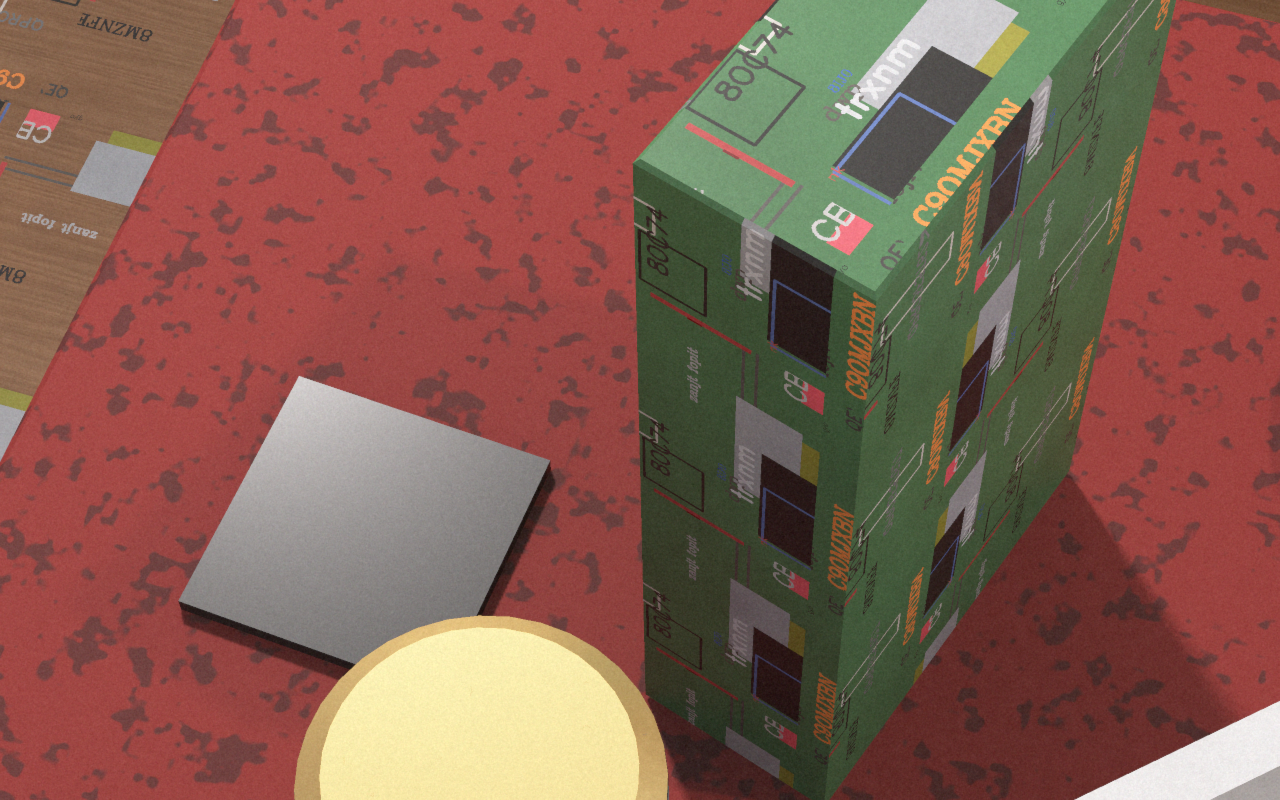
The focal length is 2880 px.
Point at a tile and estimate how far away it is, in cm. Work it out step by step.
Location: (362, 527)
Edges: (238, 489), (496, 581)
Apparent span = sqrt((496 - 238)**2 + (581 - 489)**2) = 274 px
True span ~ 5.7 cm
Depth = focal length * true span / apparent span = 2880 * 5.7 / 274 = 59.9 cm
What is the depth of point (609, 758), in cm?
40.5
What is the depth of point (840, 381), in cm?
42.0
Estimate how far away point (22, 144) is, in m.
1.673
